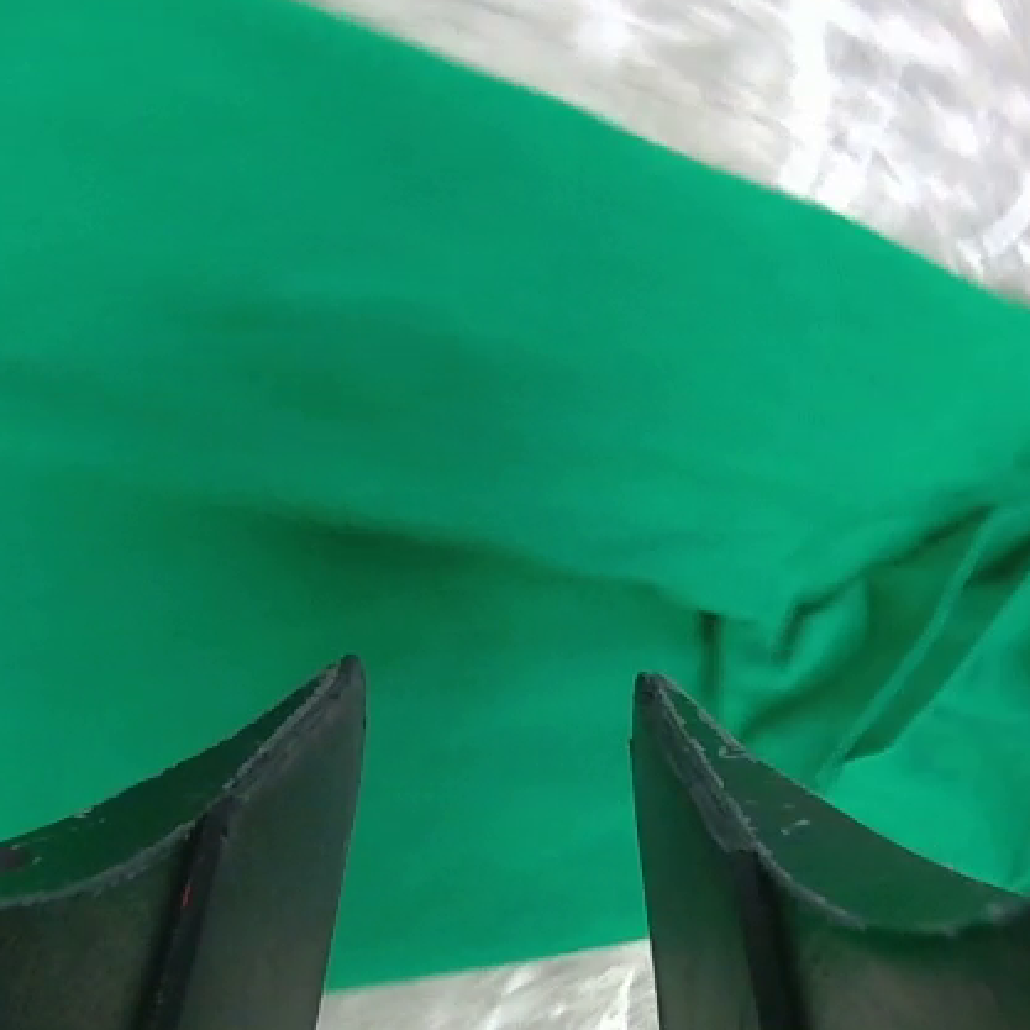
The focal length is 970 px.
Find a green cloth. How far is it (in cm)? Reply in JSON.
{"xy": [218, 342], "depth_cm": 19.1}
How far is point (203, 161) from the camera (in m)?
0.18
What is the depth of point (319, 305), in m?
0.20
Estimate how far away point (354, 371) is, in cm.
20.5
